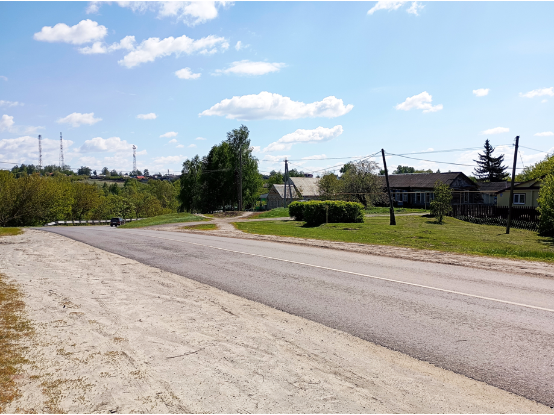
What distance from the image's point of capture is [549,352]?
17.1 feet

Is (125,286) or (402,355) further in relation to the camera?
(125,286)

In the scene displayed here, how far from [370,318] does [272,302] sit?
229 centimetres

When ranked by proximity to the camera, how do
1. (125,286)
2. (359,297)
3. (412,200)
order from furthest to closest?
(412,200)
(125,286)
(359,297)

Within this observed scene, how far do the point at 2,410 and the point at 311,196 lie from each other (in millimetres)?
65636

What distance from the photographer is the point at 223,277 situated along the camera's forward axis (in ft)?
35.8

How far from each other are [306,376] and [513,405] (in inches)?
93.3

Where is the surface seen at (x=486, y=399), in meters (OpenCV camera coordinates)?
(2.43, 2.23, 4.15)

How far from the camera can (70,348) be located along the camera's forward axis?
5.62m

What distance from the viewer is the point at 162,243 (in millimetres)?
20485

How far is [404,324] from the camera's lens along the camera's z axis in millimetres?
6521

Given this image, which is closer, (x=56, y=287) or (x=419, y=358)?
(x=419, y=358)

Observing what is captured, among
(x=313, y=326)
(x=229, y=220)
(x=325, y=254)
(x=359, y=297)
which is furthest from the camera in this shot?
(x=229, y=220)

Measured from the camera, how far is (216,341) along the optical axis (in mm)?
5928

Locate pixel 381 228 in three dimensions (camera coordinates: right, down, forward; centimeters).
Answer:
(780, 159, 2675)

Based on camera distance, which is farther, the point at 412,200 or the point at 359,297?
the point at 412,200

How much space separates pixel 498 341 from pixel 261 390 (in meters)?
3.92

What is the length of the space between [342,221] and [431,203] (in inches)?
343

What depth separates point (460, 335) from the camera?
594cm

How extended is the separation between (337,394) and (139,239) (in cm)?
2144

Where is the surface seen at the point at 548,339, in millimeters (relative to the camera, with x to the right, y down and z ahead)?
(4274, 2081, 5625)

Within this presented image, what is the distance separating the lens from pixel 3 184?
198 ft

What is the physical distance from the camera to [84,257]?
15412 mm
